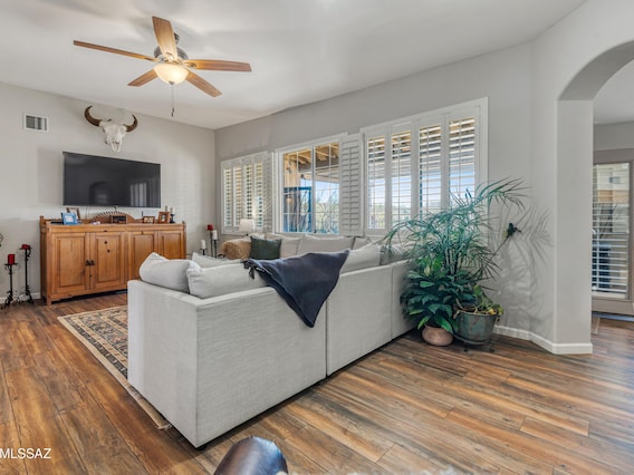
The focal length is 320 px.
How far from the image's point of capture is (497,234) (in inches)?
128

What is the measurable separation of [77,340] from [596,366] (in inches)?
172

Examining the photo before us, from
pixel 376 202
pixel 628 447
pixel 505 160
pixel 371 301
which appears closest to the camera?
pixel 628 447

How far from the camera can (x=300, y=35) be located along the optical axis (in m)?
3.01

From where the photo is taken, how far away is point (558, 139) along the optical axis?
2.74m

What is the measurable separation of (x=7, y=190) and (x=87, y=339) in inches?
111

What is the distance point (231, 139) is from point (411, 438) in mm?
5698

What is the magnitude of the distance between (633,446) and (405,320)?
1678mm

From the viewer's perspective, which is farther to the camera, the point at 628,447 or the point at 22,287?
the point at 22,287

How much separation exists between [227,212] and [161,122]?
1941 mm

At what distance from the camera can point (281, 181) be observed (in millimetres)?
5336

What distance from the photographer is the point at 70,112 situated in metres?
4.69

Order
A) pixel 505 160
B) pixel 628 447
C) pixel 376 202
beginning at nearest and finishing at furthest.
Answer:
pixel 628 447
pixel 505 160
pixel 376 202

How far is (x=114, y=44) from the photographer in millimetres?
3151

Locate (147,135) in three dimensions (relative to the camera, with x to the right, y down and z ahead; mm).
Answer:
(-2905, -1753, 5505)

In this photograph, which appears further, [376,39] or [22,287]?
[22,287]

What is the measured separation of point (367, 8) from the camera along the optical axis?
2613 mm

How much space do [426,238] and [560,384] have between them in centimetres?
147

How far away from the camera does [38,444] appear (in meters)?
1.59

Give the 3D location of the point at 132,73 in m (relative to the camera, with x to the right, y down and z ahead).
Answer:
(-2.20, -1.96, 3.82)

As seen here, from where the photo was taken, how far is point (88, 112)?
478 cm

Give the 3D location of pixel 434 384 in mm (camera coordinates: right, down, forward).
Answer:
(803, 1003, 2221)

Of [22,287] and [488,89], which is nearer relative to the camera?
[488,89]
